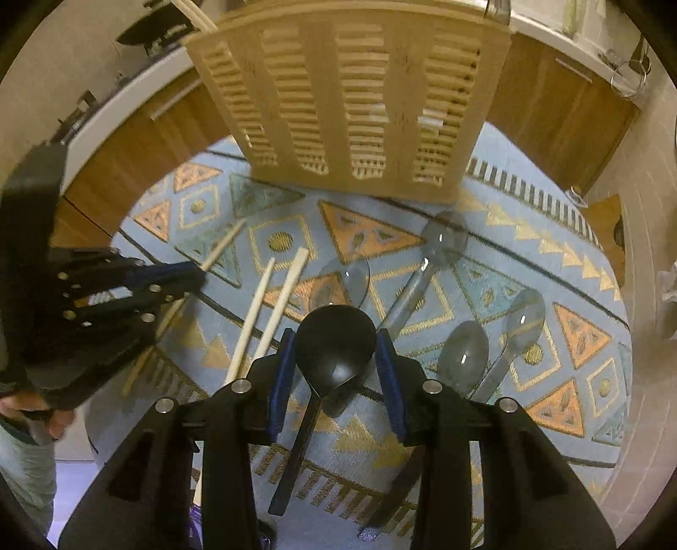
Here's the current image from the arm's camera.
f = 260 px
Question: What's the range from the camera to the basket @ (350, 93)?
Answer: 11.8 cm

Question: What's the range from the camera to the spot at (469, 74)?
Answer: 8.6 cm

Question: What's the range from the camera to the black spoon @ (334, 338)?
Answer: 11.1 cm

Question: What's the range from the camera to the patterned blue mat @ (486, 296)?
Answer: 16.2 cm

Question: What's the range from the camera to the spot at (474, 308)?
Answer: 16.1 cm

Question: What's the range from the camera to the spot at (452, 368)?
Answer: 14.8 cm

